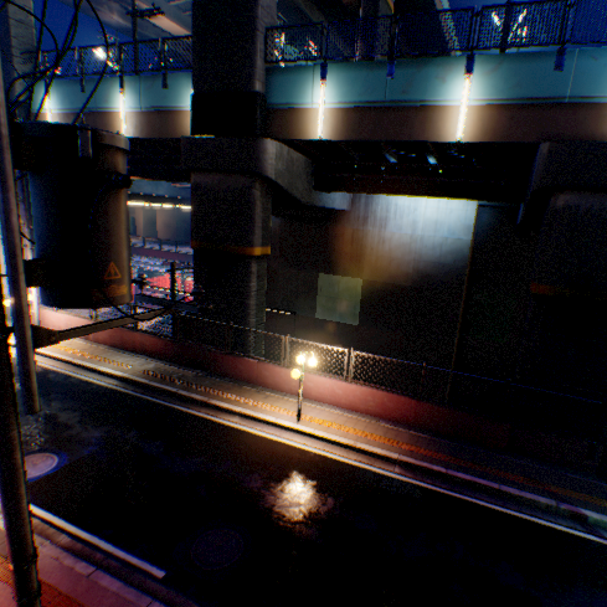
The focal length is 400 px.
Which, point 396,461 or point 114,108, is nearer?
point 396,461

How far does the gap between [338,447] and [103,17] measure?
47.1 metres

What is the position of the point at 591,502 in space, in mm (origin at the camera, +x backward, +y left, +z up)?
(-9518, -7494, -5160)

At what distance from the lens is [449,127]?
13.0 meters

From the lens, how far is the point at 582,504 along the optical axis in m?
9.43

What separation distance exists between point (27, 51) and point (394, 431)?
25.2 m

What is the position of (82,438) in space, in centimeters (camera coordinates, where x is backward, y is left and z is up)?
(-1199, 634, -395)

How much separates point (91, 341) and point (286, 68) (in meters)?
14.6

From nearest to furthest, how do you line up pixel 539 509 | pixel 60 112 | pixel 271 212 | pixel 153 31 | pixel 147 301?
pixel 147 301
pixel 539 509
pixel 271 212
pixel 60 112
pixel 153 31

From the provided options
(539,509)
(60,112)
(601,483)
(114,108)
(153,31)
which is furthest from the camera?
(153,31)

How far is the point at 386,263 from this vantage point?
23672mm

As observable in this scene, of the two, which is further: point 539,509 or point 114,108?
point 114,108

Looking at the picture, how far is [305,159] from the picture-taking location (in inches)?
717

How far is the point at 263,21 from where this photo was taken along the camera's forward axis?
15142 mm

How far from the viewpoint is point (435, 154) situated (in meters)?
15.9

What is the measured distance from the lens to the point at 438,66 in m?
12.9

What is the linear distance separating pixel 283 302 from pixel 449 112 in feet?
55.4

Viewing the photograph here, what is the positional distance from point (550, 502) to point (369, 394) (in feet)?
19.5

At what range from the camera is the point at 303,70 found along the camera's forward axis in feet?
49.2

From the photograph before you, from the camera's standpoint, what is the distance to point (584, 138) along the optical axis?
37.3 ft

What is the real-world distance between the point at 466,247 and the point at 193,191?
1433 cm

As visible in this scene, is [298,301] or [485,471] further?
[298,301]

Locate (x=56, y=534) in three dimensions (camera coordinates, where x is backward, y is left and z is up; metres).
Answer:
(-8.52, 5.06, -4.79)
